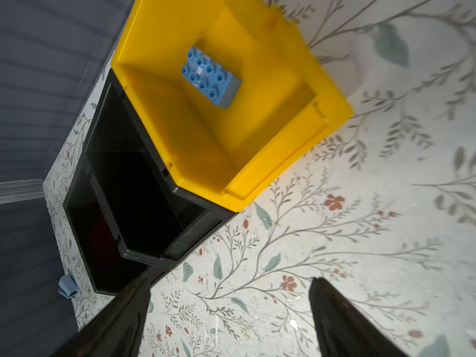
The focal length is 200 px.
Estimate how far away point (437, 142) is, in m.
0.132
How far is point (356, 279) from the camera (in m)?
0.166
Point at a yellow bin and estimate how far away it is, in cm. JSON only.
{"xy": [225, 150], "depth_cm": 22.3}
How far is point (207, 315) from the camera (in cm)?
27.1
